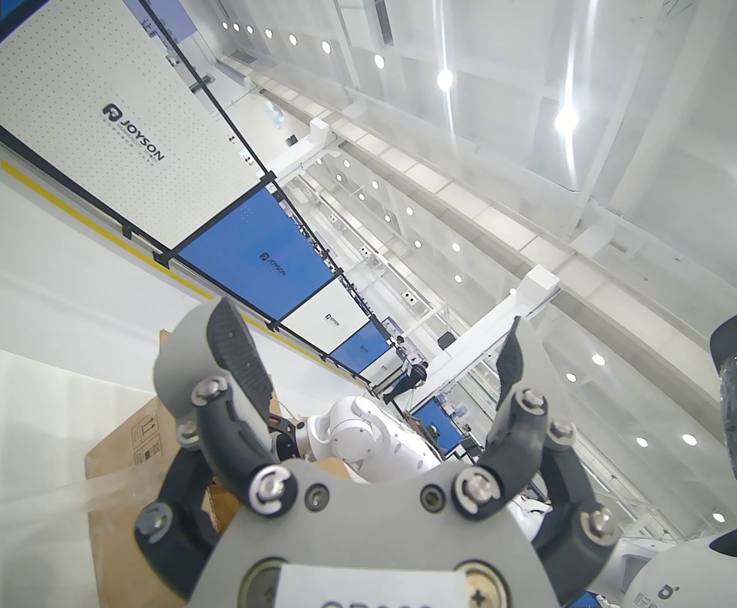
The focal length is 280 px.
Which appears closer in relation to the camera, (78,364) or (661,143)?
(78,364)

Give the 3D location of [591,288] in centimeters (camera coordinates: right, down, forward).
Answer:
(554.9, -39.6, 691.2)

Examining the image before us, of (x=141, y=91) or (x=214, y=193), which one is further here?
(x=214, y=193)

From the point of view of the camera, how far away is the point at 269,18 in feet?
35.796

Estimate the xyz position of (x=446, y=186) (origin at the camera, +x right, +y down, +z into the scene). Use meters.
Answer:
(2.491, -4.134, 9.620)

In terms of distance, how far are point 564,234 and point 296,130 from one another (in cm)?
1153.1

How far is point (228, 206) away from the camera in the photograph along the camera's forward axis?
2273 mm

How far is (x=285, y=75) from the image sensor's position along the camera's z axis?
12488 millimetres

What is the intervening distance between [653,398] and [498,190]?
7.625 meters

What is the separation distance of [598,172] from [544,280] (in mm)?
2870

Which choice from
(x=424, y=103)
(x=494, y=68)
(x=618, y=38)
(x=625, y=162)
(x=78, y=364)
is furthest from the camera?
(x=424, y=103)

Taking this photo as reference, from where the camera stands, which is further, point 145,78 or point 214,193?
point 214,193

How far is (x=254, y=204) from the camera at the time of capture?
7.826ft

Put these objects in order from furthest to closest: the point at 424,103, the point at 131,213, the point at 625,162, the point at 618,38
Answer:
the point at 424,103 → the point at 625,162 → the point at 618,38 → the point at 131,213

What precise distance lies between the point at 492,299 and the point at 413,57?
329.41 inches

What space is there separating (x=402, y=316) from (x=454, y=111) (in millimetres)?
6945

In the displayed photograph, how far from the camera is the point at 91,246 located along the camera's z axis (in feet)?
5.213

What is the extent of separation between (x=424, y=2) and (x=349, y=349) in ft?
30.331

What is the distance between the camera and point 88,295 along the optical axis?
1349 millimetres

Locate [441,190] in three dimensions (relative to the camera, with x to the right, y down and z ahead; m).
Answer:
(2.298, -3.950, 9.577)

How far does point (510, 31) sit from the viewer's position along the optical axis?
592.1 cm

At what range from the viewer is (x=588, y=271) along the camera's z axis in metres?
7.113

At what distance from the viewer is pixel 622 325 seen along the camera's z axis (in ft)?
20.925
